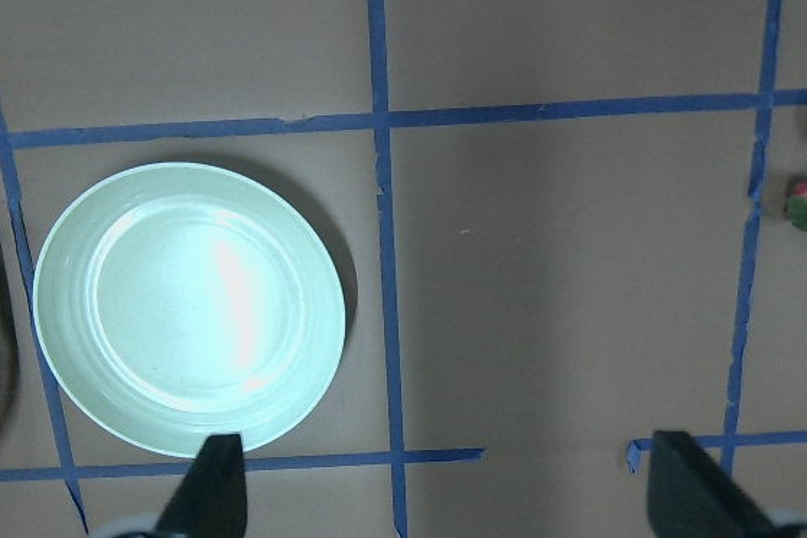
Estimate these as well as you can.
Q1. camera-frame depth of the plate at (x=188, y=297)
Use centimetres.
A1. 44.2 centimetres

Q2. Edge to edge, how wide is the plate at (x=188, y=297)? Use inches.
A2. 7.7 inches

